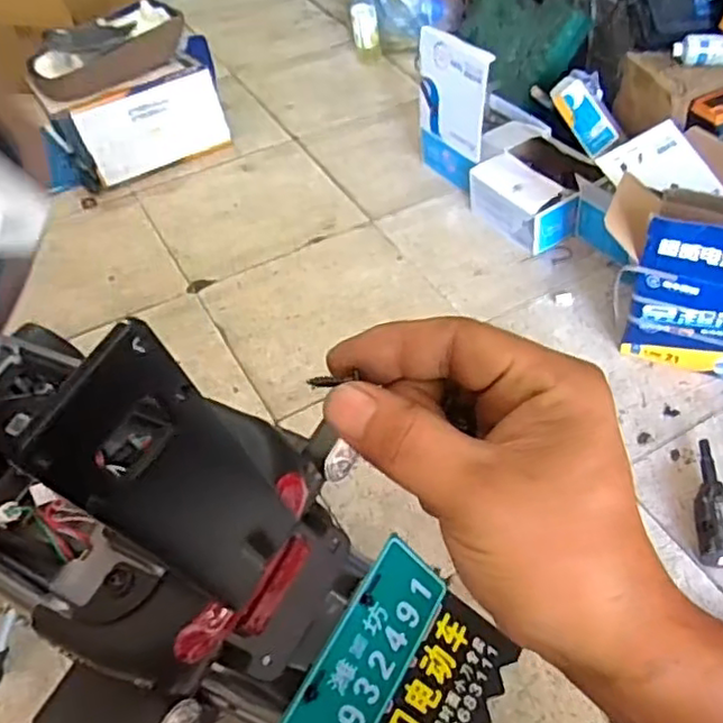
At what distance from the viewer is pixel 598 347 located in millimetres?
1237

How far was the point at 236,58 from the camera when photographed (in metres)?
2.173

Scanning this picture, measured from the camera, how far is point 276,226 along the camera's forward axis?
1.652 meters

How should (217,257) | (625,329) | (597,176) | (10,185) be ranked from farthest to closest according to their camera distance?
(217,257) → (597,176) → (625,329) → (10,185)

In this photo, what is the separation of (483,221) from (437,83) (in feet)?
0.999

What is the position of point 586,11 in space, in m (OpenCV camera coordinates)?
(0.554, -0.844, 1.698)

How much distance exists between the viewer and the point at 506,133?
1.524 metres

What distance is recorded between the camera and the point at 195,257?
1607 millimetres

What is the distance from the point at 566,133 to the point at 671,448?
81.4 centimetres

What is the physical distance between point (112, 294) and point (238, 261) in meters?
0.254

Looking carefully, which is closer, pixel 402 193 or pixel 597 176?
pixel 597 176

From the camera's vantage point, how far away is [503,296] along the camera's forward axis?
1.402 metres

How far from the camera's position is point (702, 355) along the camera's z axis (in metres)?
1.129

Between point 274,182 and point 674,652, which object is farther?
point 274,182

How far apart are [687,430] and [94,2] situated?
1799mm

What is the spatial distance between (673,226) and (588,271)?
1.230 ft

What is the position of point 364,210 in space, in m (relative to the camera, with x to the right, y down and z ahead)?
(0.018, -0.331, 1.604)

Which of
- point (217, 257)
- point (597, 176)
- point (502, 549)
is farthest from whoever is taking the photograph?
point (217, 257)

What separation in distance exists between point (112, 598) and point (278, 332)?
99.8cm

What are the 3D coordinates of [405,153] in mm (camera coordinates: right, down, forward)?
(123, -513, 1793)

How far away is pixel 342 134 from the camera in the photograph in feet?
6.101

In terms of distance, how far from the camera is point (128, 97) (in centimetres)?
171.0
